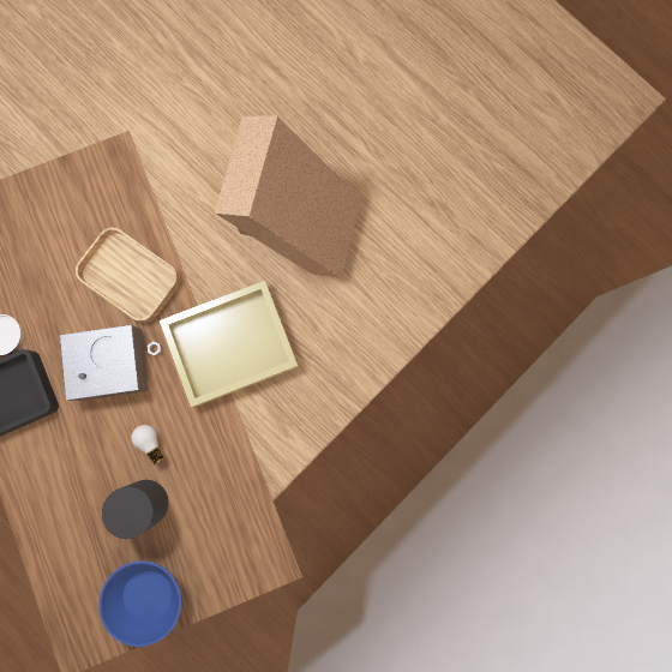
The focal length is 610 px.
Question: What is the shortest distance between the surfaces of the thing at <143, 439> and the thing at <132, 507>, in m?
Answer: roughly 0.021 meters

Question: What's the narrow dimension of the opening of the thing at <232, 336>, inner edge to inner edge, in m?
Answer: roughly 0.100 meters

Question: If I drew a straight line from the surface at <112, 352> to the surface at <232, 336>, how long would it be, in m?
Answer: roughly 0.148 meters

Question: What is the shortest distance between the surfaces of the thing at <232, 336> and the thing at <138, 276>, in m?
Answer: roughly 0.014 meters

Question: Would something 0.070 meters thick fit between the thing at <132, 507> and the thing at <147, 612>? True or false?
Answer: false

